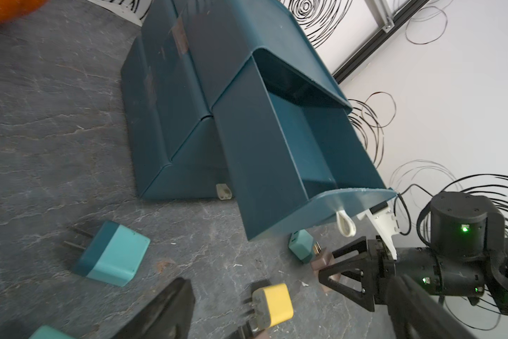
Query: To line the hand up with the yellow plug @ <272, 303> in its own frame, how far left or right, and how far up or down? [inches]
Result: left by 0.9 inches / down by 8.1 inches
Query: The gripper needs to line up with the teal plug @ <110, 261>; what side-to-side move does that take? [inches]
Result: left by 6.1 inches
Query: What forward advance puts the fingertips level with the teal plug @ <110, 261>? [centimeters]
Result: around 8.1 centimeters
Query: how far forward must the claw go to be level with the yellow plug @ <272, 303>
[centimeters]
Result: around 12.4 centimeters
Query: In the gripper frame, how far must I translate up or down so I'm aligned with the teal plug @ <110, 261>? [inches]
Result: down by 3.3 inches
